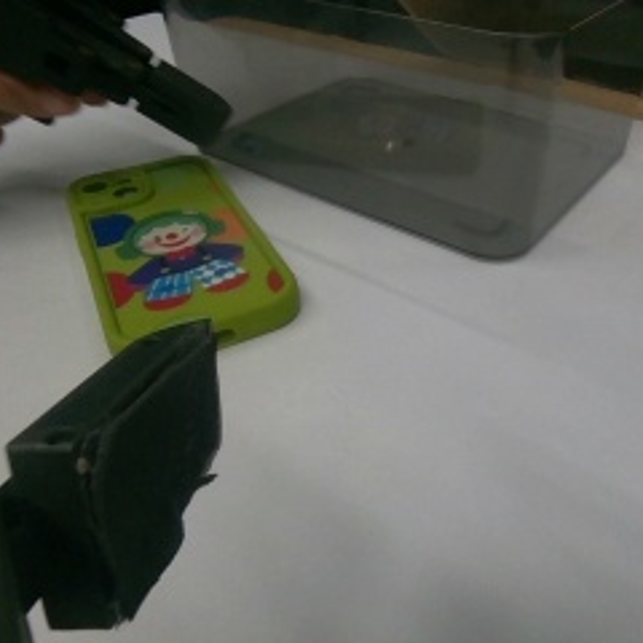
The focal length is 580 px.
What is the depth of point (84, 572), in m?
0.063
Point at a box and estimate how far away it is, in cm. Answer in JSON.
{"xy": [408, 116], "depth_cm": 24.8}
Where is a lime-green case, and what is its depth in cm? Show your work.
Location: (183, 261)
Edge pixels: (89, 277), (264, 234)
Apparent size = √((264 - 89)² + (277 - 234)²) = 180 px
Actual size ≈ 7.5 cm
Distance from the camera = focal length · actual size / apparent size = 580 · 7.5 / 180 = 24.2 cm
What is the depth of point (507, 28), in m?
0.377
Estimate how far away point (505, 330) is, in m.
0.235
